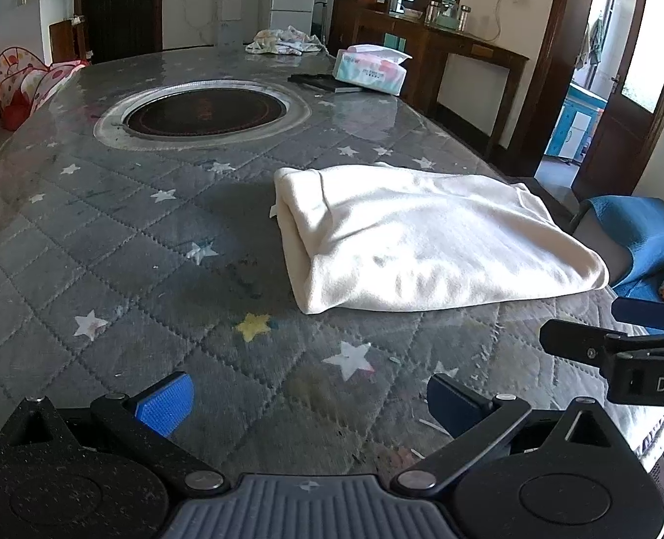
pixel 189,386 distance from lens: 12.5 centimetres
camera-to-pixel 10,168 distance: 31.7 centimetres
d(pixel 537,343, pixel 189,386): 22.6 centimetres
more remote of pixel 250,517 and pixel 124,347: pixel 124,347
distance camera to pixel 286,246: 25.5 centimetres
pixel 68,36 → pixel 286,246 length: 404.8 centimetres
